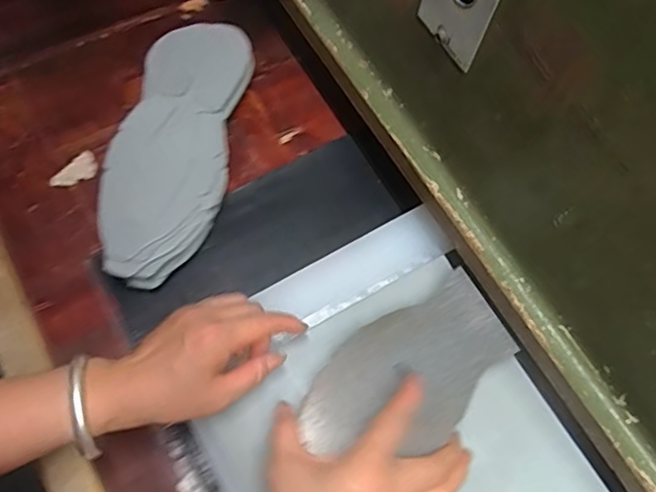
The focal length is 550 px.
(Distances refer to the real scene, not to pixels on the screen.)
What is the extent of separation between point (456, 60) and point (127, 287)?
0.325 meters

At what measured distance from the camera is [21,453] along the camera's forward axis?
0.344 metres

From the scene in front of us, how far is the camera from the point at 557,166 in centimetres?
34.2

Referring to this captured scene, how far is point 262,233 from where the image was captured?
51.1cm

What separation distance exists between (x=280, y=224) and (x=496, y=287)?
206 millimetres

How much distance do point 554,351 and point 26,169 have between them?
1.628 feet

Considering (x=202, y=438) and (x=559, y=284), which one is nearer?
(x=559, y=284)

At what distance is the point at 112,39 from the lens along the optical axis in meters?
0.604

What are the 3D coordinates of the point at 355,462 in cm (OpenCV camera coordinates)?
(1.8, 13.9, 35.1)

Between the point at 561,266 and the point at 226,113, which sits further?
the point at 226,113

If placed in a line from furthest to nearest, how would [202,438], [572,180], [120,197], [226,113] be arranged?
[226,113], [120,197], [202,438], [572,180]

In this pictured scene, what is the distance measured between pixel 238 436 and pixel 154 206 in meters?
0.206

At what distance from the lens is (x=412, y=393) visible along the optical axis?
14.96 inches

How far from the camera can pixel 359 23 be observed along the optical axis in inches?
18.80

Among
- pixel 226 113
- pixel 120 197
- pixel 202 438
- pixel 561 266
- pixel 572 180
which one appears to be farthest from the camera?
pixel 226 113

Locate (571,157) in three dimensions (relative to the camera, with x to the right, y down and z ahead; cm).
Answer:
(14.5, -5.3, 32.7)

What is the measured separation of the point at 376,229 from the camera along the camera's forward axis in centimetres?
49.8

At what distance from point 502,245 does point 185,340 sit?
24.8cm

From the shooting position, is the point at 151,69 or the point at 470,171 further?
the point at 151,69

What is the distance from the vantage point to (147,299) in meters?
0.477

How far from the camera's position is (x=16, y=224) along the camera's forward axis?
0.501m

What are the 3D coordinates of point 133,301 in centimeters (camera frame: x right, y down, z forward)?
(-17.0, 4.9, 47.8)
